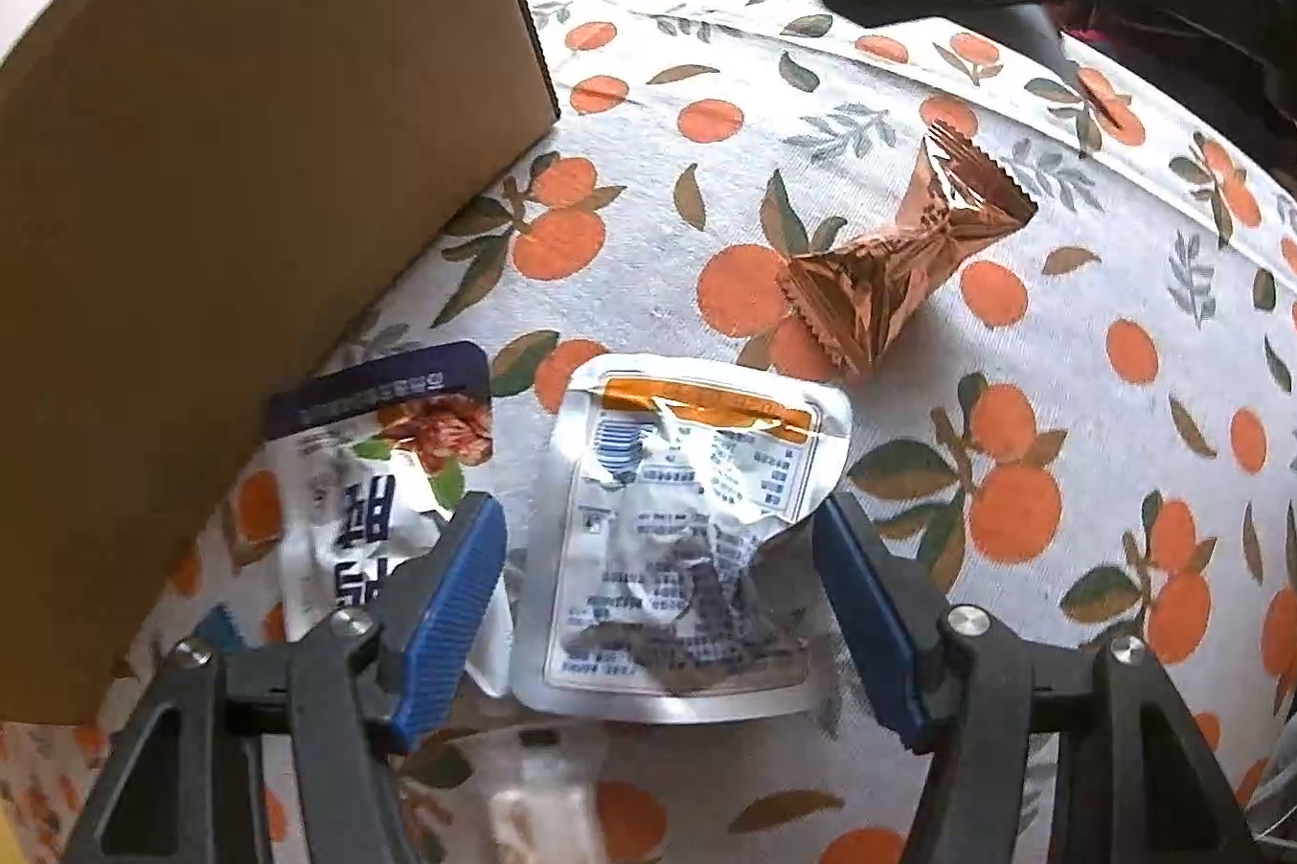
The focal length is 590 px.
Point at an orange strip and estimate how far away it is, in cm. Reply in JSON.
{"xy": [716, 406], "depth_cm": 12.3}
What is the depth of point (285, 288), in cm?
11.9
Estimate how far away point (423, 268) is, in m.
0.161
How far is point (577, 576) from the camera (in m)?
0.113
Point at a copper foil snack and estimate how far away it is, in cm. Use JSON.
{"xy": [854, 294], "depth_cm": 12.7}
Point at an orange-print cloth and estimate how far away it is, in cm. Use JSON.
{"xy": [1099, 433], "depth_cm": 11.9}
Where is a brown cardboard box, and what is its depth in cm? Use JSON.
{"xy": [274, 86], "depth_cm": 8.8}
